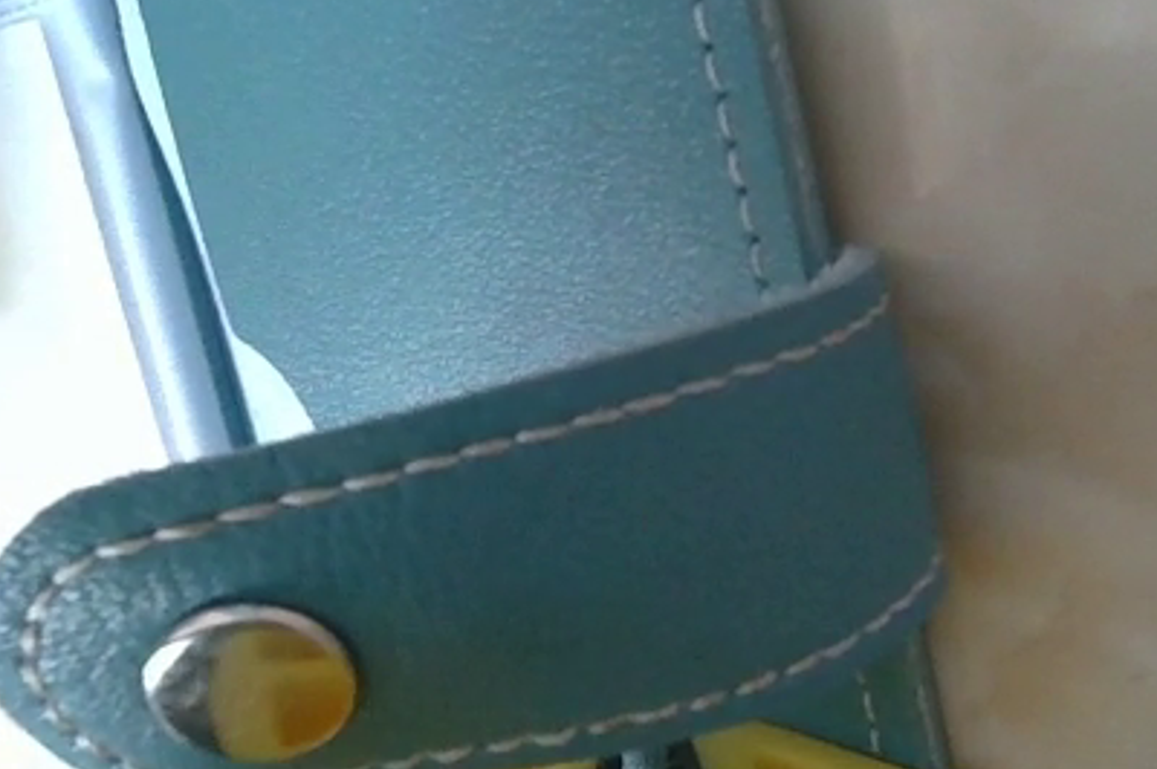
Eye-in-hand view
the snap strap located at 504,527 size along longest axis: 51 mm
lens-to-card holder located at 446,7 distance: 76 mm
